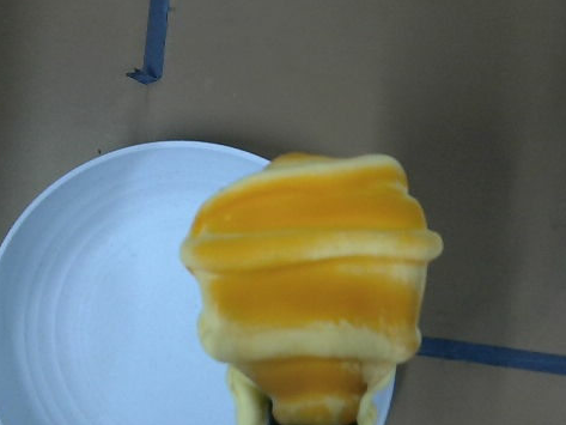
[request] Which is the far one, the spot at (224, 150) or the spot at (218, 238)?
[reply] The spot at (224, 150).
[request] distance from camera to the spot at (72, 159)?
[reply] 0.266m.
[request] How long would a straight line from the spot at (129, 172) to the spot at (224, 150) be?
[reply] 0.046m.
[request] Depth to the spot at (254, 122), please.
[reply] 0.260m.
